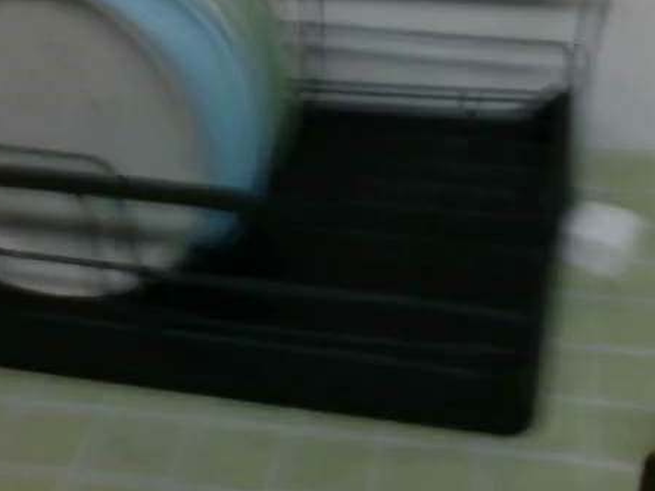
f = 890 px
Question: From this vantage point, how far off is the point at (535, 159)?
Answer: 610 millimeters

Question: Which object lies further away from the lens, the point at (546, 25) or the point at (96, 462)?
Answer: the point at (546, 25)

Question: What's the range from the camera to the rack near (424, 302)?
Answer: 487 millimeters

